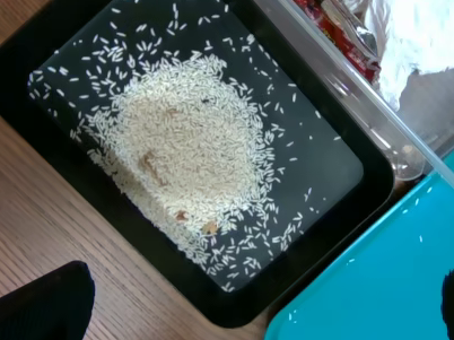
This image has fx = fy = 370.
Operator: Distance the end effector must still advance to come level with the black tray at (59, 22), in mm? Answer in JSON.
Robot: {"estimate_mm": 215}
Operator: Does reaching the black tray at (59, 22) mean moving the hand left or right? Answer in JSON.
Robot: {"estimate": "left"}
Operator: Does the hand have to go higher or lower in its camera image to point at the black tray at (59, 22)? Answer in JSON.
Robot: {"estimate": "up"}
